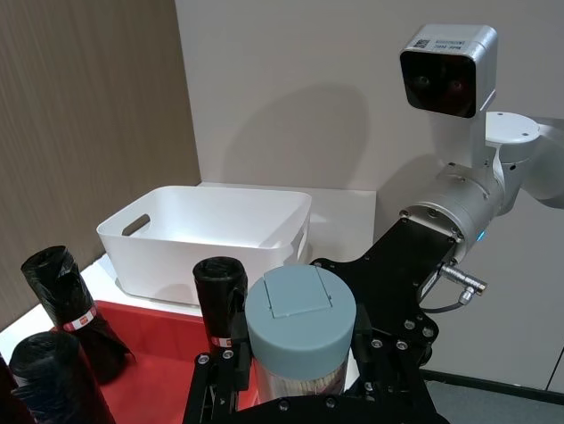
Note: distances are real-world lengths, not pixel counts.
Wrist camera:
The distance from the spot at pixel x=335, y=376 to the spot at pixel x=164, y=179 is 30.0 inches.
Measured in 3D, the distance from the spot at pixel x=344, y=56 to the spot at pixel x=68, y=45 is 21.6 inches.
In this image, the depth of the spot at pixel x=344, y=56 is roughly 31.3 inches.
The camera is separated from the spot at pixel x=335, y=376 by 6.3 inches.
Seen from the camera, the spot at pixel x=164, y=179 lies at a depth of 33.1 inches.
